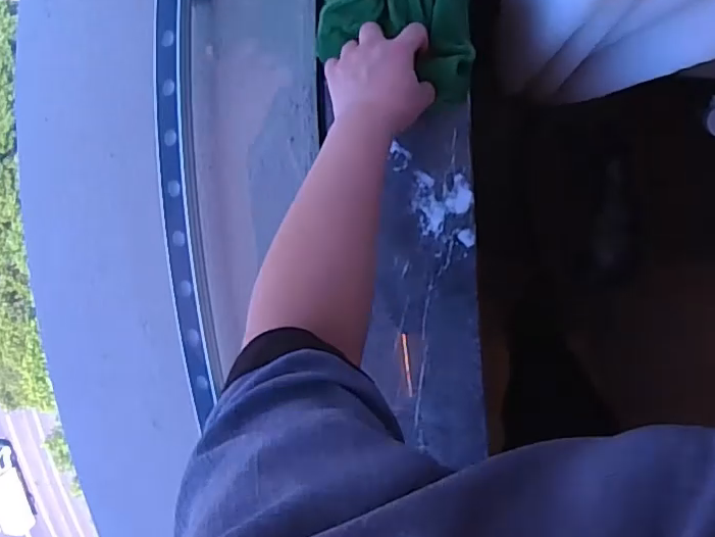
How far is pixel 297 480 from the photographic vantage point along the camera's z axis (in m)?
0.21

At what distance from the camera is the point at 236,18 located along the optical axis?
650 millimetres

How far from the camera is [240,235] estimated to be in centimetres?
69.6

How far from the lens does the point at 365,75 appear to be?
19.27 inches

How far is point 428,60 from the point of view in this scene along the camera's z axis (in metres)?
0.53

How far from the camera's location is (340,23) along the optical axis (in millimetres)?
550

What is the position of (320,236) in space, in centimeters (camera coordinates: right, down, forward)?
(-2.4, -2.0, 39.5)

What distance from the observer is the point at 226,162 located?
2.247 ft

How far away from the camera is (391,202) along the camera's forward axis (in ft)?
1.98

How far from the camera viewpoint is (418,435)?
0.63m
